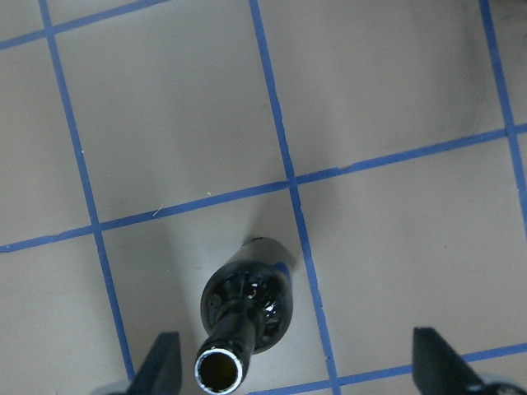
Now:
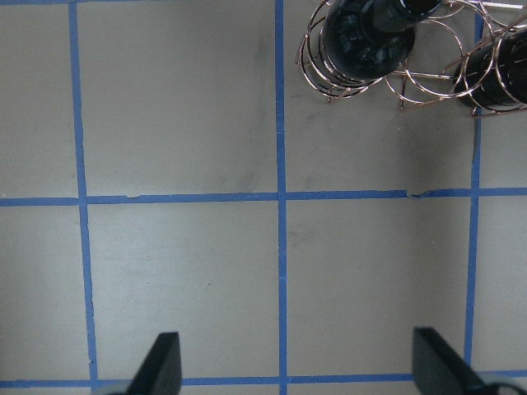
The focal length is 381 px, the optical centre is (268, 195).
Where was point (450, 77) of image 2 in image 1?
out of view
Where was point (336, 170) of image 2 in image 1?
out of view
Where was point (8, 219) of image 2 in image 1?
[219, 217]
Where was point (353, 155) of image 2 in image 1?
out of view
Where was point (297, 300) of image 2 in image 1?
out of view
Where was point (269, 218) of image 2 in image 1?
[501, 158]
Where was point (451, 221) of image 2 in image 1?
out of view
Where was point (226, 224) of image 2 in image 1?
[453, 175]
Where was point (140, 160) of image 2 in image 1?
[346, 127]
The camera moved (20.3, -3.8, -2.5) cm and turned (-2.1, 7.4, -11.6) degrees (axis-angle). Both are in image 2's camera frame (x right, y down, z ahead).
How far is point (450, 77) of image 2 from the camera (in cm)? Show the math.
Match in image 1: out of view, so can't triangulate
Estimated depth: about 44.8 cm
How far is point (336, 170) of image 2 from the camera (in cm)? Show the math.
Match in image 1: out of view, so can't triangulate
Estimated depth: about 46.4 cm
